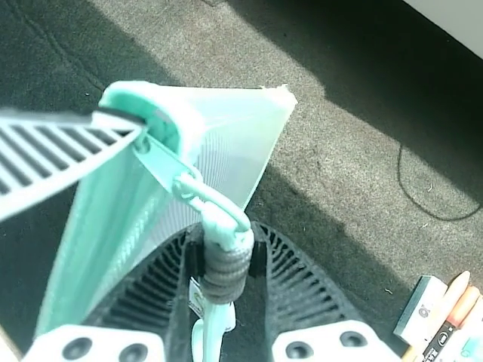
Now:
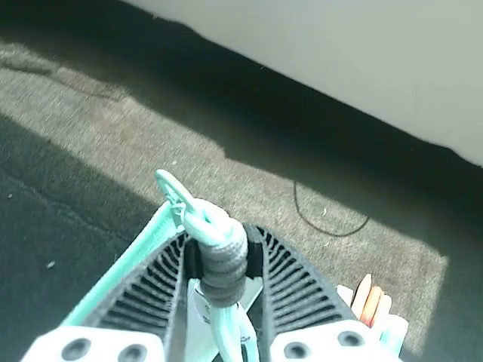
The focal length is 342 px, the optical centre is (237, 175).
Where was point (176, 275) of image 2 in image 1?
on the gripper
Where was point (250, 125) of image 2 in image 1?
[362, 65]
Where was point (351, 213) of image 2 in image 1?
[461, 196]
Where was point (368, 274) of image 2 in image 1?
[466, 271]
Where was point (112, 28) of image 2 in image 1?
out of view
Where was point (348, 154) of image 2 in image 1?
[474, 125]
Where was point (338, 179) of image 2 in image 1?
[455, 152]
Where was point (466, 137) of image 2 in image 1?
out of view
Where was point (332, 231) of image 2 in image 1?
[434, 211]
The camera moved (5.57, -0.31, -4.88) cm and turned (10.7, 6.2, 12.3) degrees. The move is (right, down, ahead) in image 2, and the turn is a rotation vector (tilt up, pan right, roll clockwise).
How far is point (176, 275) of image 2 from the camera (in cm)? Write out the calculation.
Same point in image 1: it moves with the camera, so can't triangulate
Depth ≈ 10.5 cm
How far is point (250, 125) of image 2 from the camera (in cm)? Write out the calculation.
Same point in image 1: (362, 65)
Lens distortion: small
Without the rotation = (362, 65) rotated by (-10.7, -6.2, -12.3) degrees = (300, 116)
Disparity in x = 300 − 250 = 50 px
Pixels from centre = 300 − 237 = 63 px
Depth = (focal length × move right − pixels from centre × move ahead) ÷ disparity = (342 × 5.57 − 63 × (-4.88)) ÷ 50 = (1904.94 − (-307.44)) ÷ 50 = 2212.38 ÷ 50 = 44.2 cm
